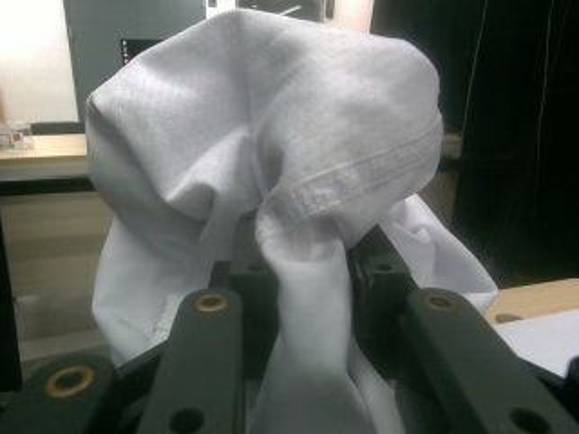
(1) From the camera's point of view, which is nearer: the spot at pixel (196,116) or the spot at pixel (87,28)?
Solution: spot at pixel (196,116)
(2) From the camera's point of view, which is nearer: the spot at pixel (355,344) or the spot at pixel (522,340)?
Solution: spot at pixel (355,344)
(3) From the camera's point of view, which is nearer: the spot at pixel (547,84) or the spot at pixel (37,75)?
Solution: spot at pixel (547,84)
